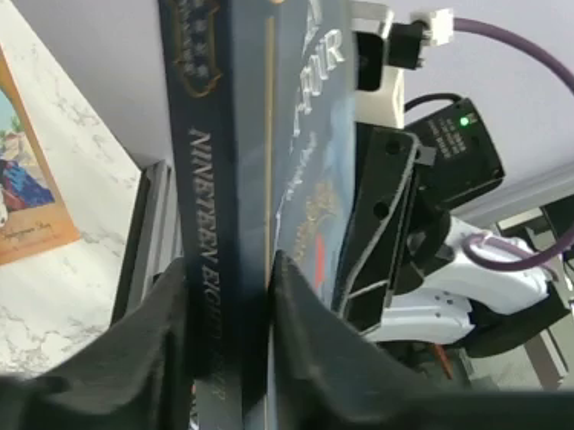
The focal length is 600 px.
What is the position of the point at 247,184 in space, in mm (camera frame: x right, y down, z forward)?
(-7, -5, 101)

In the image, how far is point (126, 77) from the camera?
2.376 ft

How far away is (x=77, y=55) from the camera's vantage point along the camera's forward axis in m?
0.698

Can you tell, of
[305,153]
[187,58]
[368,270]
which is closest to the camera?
[187,58]

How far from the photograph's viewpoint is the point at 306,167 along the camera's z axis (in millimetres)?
145

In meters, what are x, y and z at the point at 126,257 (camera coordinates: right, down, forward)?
(-0.170, 0.045, 0.625)

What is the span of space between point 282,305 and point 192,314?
0.017 meters

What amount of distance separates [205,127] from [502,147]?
81.8 centimetres

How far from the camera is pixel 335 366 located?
3.16 inches

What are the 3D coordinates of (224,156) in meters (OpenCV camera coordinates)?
(-0.010, -0.010, 0.097)

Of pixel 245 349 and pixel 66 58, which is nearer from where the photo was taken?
pixel 245 349

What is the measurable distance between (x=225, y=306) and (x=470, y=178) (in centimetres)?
29.4

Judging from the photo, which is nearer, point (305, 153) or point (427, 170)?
point (305, 153)

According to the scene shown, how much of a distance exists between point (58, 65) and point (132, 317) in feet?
2.007

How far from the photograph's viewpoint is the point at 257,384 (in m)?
0.127

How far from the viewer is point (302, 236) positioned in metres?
0.150

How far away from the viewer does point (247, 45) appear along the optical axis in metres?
0.089

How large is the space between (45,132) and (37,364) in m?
0.234

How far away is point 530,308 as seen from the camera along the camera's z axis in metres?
0.589

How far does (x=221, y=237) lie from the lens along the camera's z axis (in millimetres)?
107

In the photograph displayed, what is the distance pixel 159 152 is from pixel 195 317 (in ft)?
2.331

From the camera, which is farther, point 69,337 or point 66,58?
point 66,58

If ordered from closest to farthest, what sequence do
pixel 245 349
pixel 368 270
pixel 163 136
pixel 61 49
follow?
pixel 245 349 → pixel 368 270 → pixel 61 49 → pixel 163 136
